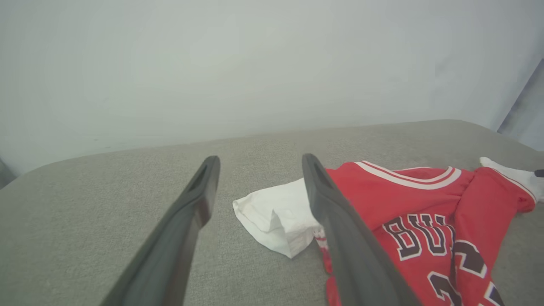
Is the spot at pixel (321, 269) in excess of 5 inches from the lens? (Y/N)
Y
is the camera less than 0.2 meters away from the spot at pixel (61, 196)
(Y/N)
N
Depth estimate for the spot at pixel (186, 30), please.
approximately 481 millimeters
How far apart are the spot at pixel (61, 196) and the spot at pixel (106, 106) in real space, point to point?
approximately 324 millimeters
